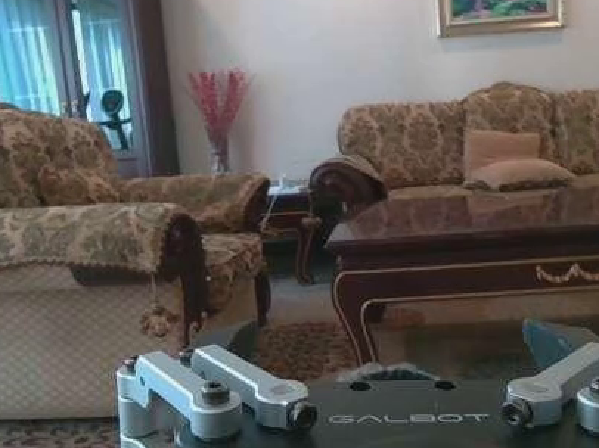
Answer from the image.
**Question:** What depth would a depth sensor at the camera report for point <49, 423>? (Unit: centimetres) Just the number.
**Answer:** 192

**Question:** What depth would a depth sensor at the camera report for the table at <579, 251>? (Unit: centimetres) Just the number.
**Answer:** 165

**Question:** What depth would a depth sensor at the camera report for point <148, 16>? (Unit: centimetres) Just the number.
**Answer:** 370

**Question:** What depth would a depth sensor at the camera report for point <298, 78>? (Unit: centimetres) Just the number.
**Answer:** 385

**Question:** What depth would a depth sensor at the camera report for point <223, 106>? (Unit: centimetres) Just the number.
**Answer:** 385

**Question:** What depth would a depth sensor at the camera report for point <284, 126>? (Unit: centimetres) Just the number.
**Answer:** 391

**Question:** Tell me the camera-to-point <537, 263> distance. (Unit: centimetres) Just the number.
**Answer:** 168

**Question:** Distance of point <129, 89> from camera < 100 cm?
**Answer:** No

